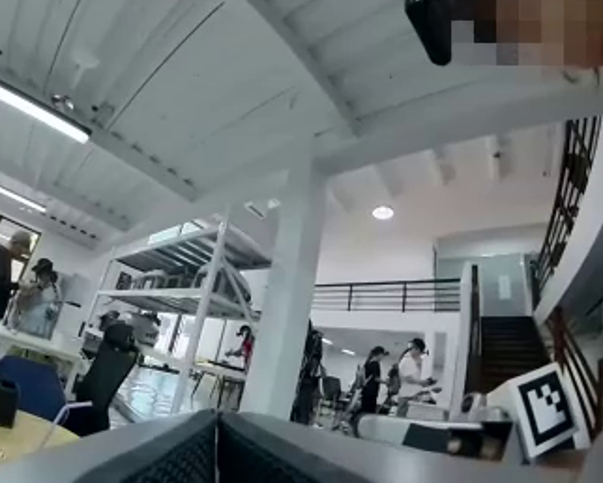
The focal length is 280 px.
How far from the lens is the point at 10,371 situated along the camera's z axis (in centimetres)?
73.5

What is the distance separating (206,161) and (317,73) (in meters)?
1.559

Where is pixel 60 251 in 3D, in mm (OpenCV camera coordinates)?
(-4680, 97, 4268)

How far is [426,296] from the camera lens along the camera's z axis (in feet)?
24.924

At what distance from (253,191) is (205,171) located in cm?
71.1

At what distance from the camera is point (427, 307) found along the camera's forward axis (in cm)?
748.6

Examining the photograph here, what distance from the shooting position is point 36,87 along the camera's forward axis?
1771mm

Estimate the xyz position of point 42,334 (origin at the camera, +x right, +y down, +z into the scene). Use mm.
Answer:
(-2610, 933, 1999)

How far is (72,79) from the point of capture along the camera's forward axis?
5.864ft

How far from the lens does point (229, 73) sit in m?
1.910

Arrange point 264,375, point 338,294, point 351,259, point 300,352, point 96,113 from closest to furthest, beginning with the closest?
point 264,375, point 300,352, point 96,113, point 338,294, point 351,259

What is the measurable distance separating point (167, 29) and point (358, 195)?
6.069 m

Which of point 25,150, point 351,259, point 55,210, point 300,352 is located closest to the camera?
point 300,352

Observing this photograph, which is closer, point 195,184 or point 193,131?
point 193,131

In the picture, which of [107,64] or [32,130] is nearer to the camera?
[107,64]

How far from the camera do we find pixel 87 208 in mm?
3685

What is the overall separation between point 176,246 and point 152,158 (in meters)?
1.366

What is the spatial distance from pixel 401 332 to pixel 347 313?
1.548 meters

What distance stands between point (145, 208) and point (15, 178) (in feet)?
6.810

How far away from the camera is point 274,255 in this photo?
2008 mm

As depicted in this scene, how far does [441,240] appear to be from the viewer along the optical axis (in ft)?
27.397

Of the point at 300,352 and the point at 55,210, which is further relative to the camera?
the point at 55,210

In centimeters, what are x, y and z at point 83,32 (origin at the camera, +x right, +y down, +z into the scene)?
(-144.4, -162.5, 144.3)
